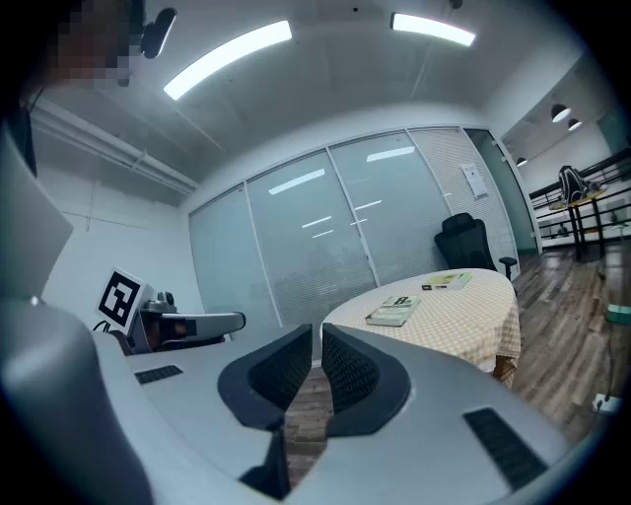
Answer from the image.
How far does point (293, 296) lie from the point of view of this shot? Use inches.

roughly 59.2 in

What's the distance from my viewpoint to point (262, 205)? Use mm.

roughly 1620 mm

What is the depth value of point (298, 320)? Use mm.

roughly 1480 mm

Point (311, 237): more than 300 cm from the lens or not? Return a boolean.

false

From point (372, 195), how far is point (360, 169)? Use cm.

roughly 34.4 cm

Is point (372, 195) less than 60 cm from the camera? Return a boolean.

false

